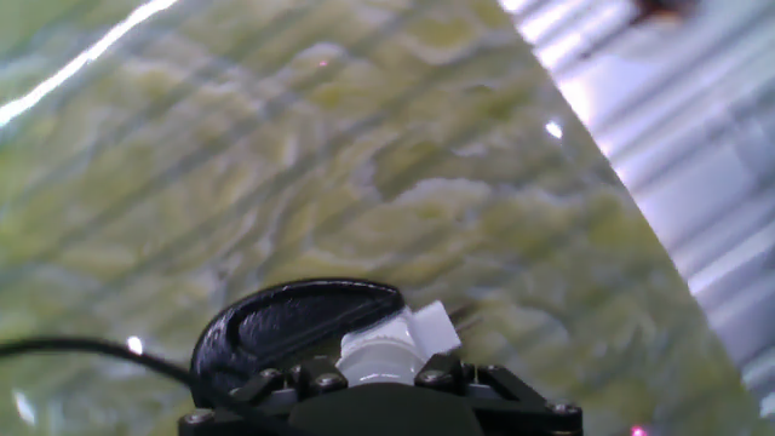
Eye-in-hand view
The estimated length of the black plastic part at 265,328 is 0.11 metres.
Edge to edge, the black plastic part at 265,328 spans 0.04 metres.
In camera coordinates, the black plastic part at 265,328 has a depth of 0.31 metres.
